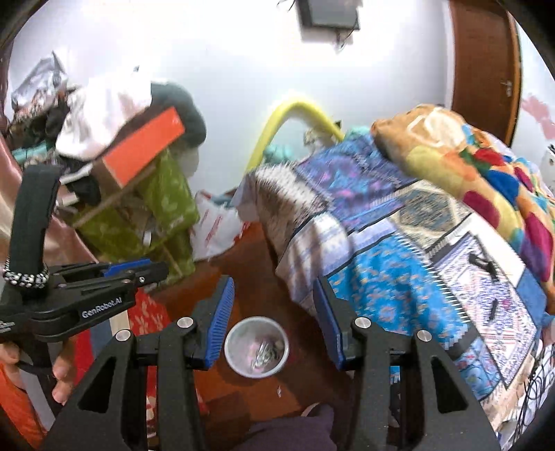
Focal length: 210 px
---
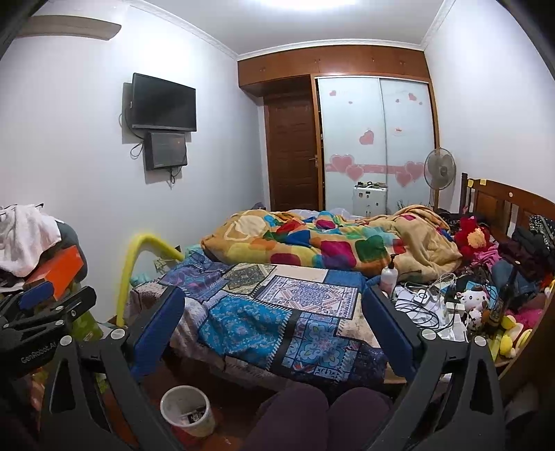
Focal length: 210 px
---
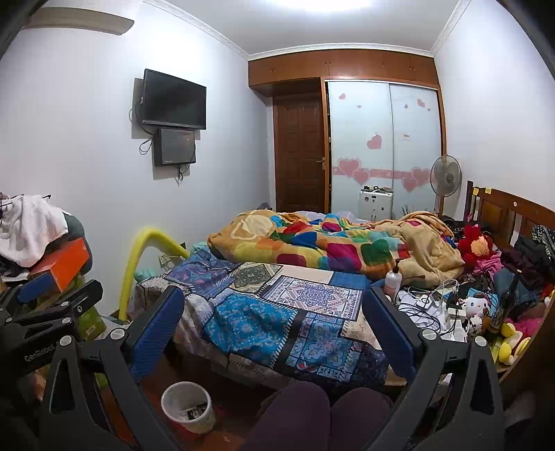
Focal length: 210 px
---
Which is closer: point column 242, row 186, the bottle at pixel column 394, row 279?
The bottle at pixel column 394, row 279

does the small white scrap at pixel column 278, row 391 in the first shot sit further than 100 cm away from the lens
No

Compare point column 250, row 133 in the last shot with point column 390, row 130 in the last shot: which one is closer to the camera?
Point column 390, row 130 in the last shot

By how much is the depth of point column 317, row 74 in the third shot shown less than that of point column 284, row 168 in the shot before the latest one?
111.9 cm

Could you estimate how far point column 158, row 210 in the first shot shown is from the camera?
About 63.3 cm

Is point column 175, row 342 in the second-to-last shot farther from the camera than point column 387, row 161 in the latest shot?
No

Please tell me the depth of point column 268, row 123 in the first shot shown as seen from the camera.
About 109.3 cm

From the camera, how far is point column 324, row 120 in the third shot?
About 232.6 cm

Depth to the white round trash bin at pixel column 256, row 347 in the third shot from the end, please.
About 69.0 cm

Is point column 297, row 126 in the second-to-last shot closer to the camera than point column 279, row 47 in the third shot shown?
No

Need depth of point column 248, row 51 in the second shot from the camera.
About 215.0 cm

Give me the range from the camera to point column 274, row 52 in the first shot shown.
About 84.6 cm

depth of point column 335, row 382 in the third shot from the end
About 57.9 cm

